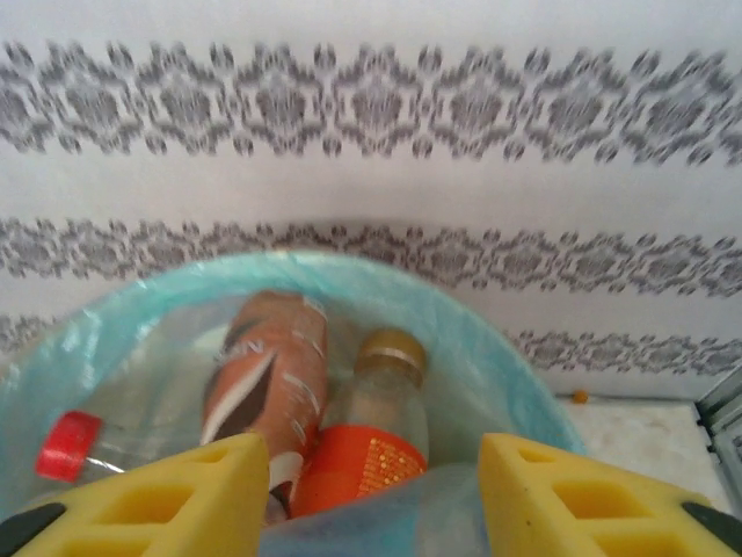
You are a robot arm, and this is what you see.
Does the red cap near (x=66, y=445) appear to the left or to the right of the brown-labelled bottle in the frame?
left
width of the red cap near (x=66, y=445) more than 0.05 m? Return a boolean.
false
